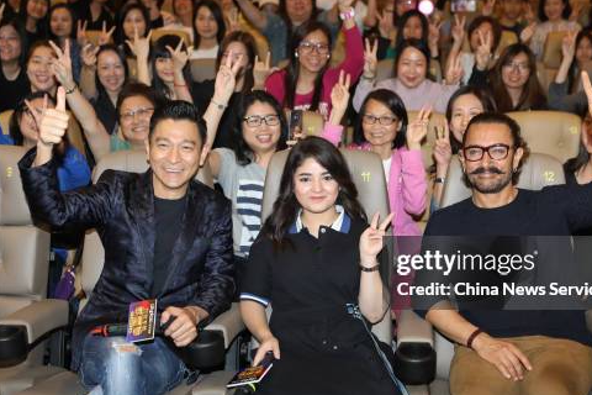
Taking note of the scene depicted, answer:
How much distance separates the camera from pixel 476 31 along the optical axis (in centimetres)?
549

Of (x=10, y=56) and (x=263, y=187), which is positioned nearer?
(x=263, y=187)

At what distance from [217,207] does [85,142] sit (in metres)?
1.66

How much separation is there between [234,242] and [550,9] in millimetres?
4854

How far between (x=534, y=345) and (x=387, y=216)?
0.69m

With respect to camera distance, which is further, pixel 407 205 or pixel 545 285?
pixel 407 205

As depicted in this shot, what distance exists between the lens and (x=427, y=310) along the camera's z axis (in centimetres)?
282

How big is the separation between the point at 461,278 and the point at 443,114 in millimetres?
1687

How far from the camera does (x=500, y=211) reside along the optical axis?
2.83m

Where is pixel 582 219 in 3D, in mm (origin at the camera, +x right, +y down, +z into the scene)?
(1023, 77, 2769)

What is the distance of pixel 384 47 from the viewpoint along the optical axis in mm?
6144

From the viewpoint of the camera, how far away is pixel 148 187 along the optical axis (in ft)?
9.59

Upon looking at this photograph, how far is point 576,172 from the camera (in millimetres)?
3418

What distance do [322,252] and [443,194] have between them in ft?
1.95

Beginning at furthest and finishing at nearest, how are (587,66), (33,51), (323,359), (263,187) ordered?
1. (587,66)
2. (33,51)
3. (263,187)
4. (323,359)

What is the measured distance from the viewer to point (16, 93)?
508cm

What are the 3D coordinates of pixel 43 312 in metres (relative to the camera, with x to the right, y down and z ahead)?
(-0.90, 0.41, 2.83)

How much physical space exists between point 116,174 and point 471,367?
1472mm

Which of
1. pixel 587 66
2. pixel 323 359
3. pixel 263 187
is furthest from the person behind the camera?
pixel 587 66

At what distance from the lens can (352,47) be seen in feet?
16.2

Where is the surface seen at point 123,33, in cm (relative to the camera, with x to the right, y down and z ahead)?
(-144, -137, 656)

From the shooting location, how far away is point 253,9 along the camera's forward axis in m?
6.29

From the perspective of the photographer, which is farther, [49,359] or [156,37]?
[156,37]
